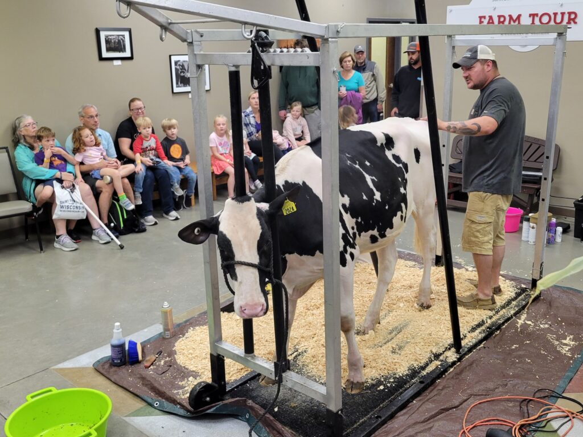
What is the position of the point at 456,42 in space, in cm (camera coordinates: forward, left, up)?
(508, -148, 158)

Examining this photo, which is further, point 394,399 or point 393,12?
point 393,12

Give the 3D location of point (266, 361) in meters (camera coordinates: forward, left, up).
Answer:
(3.12, 0.14, -0.79)

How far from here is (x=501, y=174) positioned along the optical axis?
13.8 feet

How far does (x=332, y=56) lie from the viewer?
240 cm

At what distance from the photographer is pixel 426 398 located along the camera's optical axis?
130 inches

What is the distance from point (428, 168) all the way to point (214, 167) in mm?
4215

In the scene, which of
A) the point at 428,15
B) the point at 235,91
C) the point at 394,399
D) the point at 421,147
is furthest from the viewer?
the point at 428,15

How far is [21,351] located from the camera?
3953 millimetres

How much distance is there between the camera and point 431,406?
3.23 meters

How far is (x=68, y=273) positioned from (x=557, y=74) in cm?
465

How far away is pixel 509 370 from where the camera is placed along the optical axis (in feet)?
11.8

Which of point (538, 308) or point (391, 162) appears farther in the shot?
point (538, 308)

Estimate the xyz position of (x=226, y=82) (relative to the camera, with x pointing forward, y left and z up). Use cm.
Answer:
(893, 102, 215)

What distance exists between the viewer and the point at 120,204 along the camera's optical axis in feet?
22.1

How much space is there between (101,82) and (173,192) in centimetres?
168

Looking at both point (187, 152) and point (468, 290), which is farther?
point (187, 152)

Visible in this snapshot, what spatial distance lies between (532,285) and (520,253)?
970 mm

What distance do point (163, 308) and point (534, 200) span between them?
5.13 meters

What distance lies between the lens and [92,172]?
6.67 m

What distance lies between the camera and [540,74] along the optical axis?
23.3 feet

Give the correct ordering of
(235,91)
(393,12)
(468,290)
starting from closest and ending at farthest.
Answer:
(235,91) < (468,290) < (393,12)

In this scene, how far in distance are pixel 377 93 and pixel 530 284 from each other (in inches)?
220
